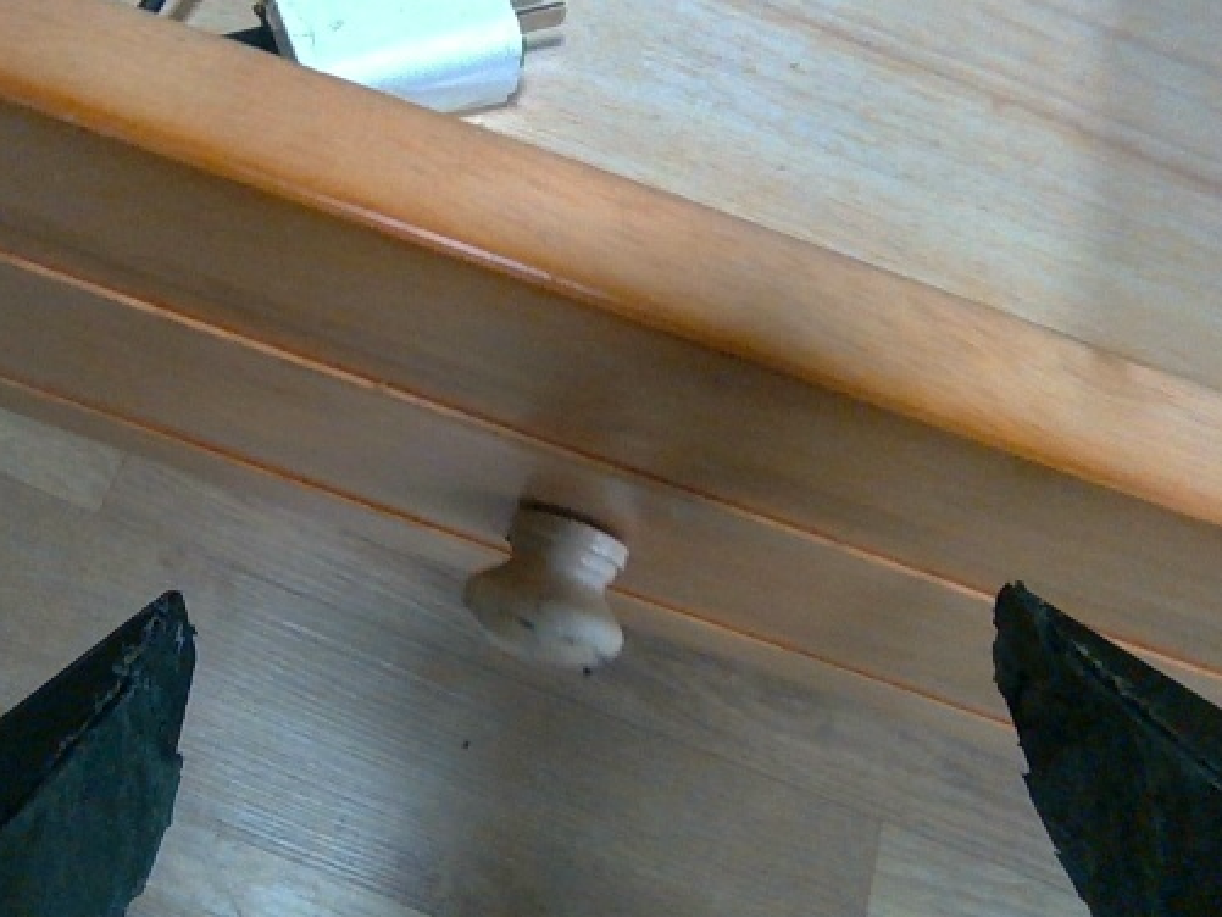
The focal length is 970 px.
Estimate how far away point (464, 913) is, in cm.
43.3
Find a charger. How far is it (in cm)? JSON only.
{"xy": [408, 15], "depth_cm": 18.9}
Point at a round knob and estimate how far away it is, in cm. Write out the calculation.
Location: (542, 608)
Opposite edges: (529, 657), (579, 519)
Size in the image = √((579 - 529)² + (657 - 519)²) = 147 px
True size ≈ 2.1 cm
Distance = focal length · true size / size in the image = 970 · 2.1 / 147 = 13.9 cm
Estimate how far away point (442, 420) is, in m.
0.127
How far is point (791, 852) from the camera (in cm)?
45.5
